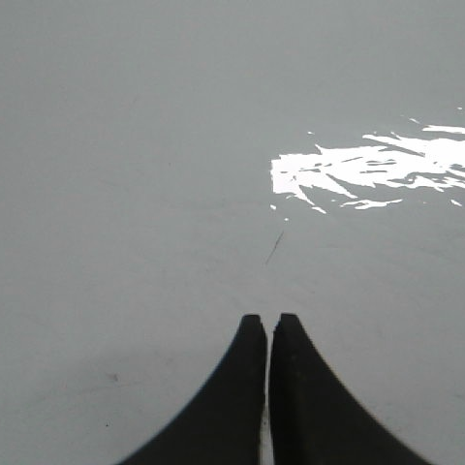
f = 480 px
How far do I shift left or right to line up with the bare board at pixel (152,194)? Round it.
Left by 5 centimetres.
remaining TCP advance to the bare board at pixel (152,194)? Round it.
12 centimetres.
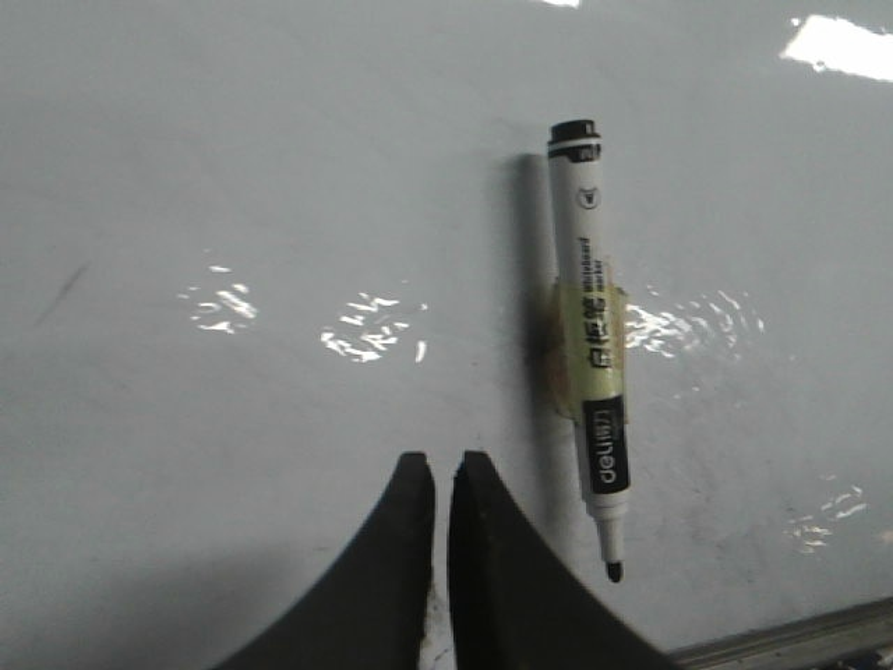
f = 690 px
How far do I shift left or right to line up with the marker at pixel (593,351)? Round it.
Right by 4 centimetres.
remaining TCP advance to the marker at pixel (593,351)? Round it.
8 centimetres.
